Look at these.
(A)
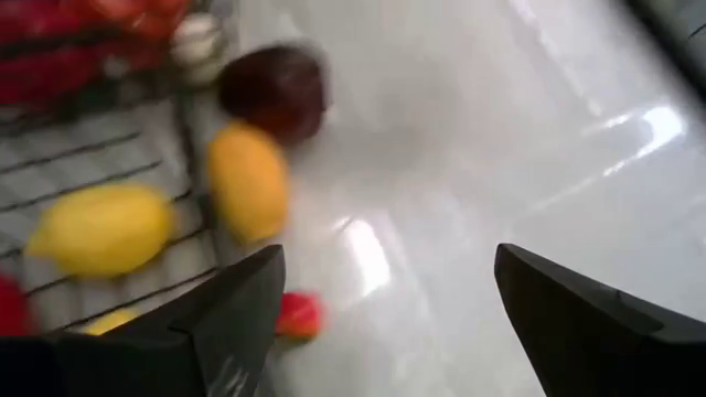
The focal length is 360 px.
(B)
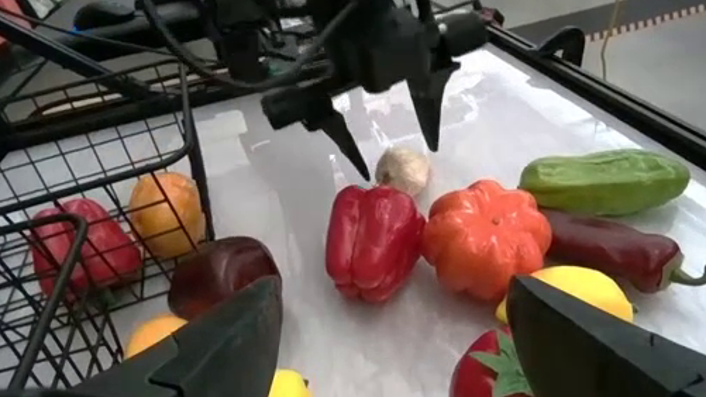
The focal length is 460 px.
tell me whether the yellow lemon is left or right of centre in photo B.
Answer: right
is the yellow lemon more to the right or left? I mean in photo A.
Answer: left
